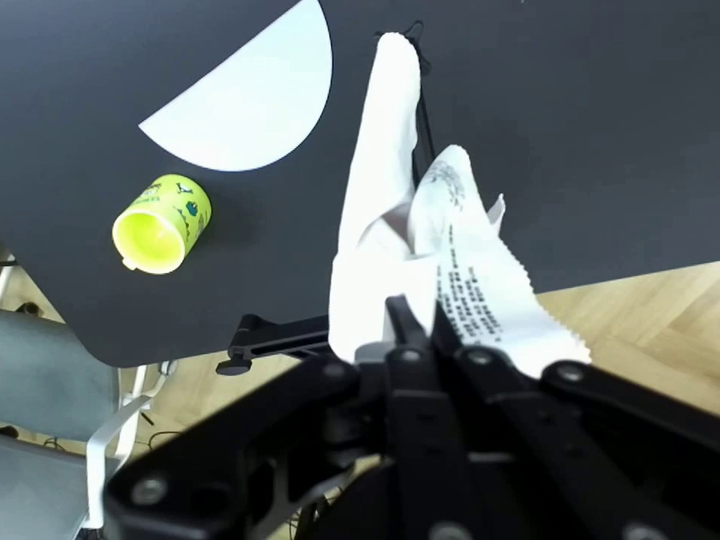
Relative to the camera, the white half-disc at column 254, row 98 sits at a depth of 602 mm.
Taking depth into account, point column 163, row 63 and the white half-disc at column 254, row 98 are 107 mm apart.
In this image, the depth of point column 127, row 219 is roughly 609 mm.
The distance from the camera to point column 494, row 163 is 618 mm.
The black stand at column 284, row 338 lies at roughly 547 mm from the camera.
